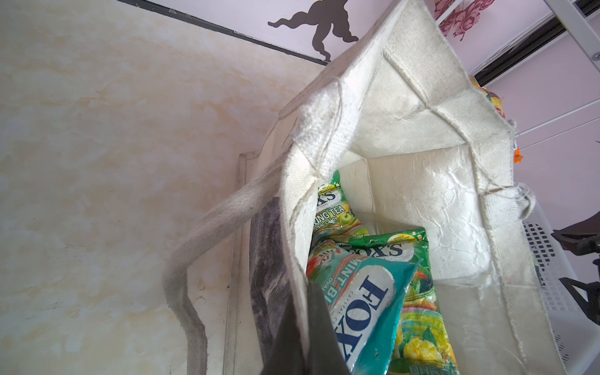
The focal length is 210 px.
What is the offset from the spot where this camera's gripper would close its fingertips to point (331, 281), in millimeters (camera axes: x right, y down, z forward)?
(28, 38, 102)

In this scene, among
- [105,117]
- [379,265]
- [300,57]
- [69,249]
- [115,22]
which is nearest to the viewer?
[379,265]

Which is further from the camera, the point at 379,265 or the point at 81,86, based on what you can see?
the point at 81,86

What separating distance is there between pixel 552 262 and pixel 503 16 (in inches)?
24.54

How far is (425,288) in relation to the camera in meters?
0.23

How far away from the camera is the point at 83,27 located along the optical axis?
32.9 centimetres

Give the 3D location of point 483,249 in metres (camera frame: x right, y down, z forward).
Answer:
(0.198, 0.072, 0.230)

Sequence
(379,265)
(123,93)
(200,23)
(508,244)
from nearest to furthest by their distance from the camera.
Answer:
(379,265) → (508,244) → (123,93) → (200,23)

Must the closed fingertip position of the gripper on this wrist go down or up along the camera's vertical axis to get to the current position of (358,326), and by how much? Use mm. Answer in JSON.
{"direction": "down", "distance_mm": 51}

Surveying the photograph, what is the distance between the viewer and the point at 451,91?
148mm

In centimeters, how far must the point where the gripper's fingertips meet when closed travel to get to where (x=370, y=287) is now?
10.5

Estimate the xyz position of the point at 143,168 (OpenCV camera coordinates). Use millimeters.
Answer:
(-226, -15, 298)

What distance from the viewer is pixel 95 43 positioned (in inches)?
12.95

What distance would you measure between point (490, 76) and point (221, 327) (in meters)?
0.99

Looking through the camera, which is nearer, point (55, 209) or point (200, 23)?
point (55, 209)

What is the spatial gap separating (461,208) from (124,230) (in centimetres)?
40.0

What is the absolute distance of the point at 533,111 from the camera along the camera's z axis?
63.0 cm

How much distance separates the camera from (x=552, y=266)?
0.54 metres

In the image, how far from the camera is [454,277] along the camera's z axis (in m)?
0.25

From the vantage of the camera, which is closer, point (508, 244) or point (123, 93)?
point (508, 244)

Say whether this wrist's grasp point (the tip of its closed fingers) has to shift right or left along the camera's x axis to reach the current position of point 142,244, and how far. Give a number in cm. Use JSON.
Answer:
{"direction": "left", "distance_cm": 20.4}

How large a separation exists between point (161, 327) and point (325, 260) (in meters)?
0.21

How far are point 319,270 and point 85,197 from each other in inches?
11.76

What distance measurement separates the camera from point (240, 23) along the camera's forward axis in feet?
1.55

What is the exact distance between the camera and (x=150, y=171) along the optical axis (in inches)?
11.84

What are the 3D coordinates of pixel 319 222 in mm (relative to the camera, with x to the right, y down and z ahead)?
(24, 57, 302)

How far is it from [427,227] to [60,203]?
1.443 ft
